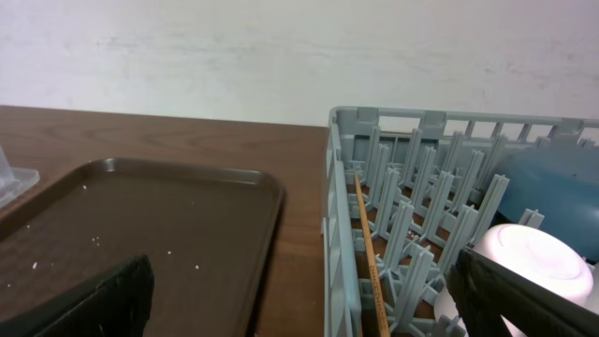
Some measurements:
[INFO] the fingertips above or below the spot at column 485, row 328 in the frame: above
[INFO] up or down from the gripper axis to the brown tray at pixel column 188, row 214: down
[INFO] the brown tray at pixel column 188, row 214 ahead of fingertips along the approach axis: 24.1 cm
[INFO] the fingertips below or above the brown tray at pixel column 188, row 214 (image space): below
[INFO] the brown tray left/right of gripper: left
